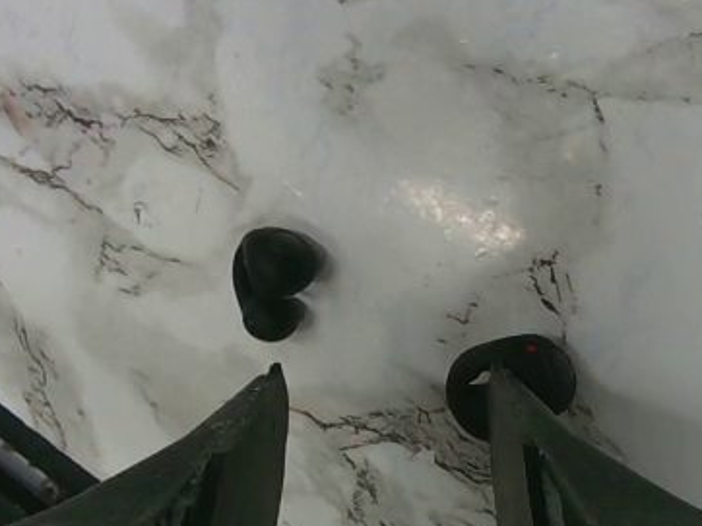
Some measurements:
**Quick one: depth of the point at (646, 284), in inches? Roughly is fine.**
About 6 in.

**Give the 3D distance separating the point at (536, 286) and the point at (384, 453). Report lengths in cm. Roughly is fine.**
Straight line: 6 cm.

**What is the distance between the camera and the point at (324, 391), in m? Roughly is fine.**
I'd estimate 0.19 m.

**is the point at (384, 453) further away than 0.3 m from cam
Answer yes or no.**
no

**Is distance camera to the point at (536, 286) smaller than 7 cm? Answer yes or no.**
no

